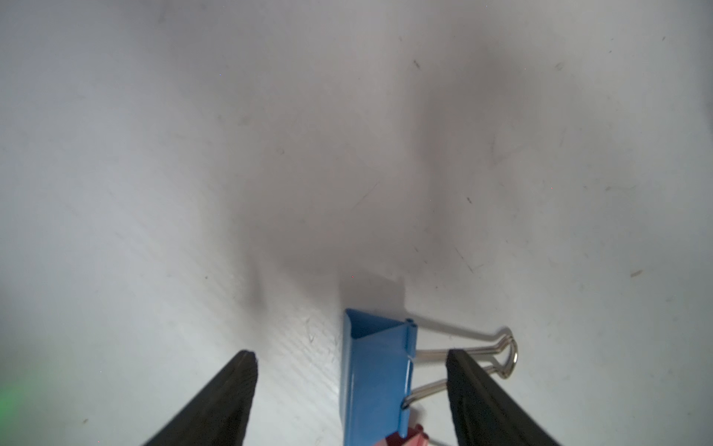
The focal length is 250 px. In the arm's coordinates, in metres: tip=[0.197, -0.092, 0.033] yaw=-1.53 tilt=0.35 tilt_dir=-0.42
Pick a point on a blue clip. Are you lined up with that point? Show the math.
Blue clip: pixel (380, 339)
Spot straight below the gripper: (350, 350)
Gap right in the picture ≈ 0.013 m
Gap up in the picture ≈ 0.001 m
Picture right, in the arm's axes = (cos(yaw), sin(yaw)) = (cos(-1.53), sin(-1.53)) = (0.041, -0.999)
Picture up, in the arm's axes = (-sin(yaw), cos(yaw)) = (0.999, 0.041)
Move = gap right × picture right + gap up × picture up = 0.013 × (0.041, -0.999) + 0.001 × (0.999, 0.041) = (0.002, -0.013) m
Goal = tip + move = (0.197, -0.092) + (0.002, -0.013) = (0.199, -0.105) m
Distance to move = √(0.002² + (-0.013)²) = 0.013 m
Lined up (within 0.02 m)? 0.013 < 0.02, so yes
